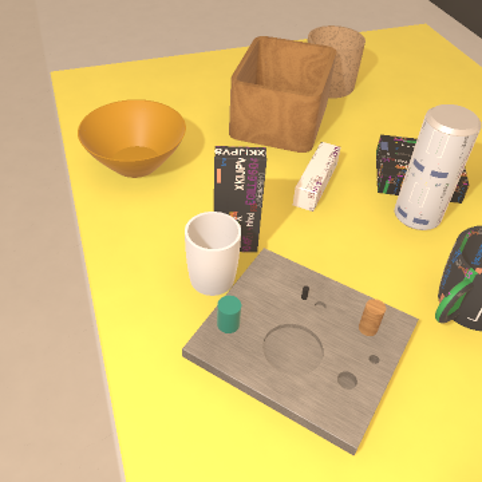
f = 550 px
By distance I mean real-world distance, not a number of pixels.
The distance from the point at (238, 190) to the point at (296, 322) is 13.6 cm.
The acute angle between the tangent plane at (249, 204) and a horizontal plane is 90 deg.
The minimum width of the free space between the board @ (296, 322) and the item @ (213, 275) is 0.4 cm.
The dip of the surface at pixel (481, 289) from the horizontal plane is 90 deg.
